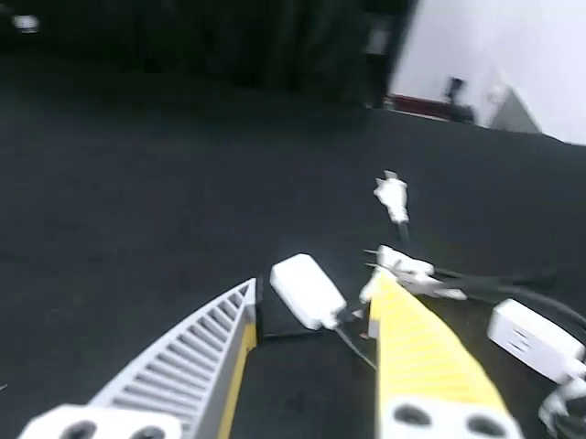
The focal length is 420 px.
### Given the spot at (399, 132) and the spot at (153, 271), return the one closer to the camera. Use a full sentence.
Comparing the spot at (399, 132) and the spot at (153, 271), the smaller distance from the camera belongs to the spot at (153, 271).

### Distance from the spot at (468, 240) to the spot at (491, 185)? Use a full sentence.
As the crow flies, the spot at (491, 185) to the spot at (468, 240) is 8.7 centimeters.

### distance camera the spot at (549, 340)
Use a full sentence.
Along the camera's viewing axis, the spot at (549, 340) is 26.9 centimeters out.

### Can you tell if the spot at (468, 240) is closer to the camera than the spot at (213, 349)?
no

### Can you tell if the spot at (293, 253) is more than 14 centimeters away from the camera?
yes

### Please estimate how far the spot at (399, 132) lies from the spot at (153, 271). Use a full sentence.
The real-world distance between the spot at (399, 132) and the spot at (153, 271) is approximately 30.1 centimeters.

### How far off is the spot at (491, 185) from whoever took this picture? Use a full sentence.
The z-distance from the camera to the spot at (491, 185) is 41.7 centimeters.

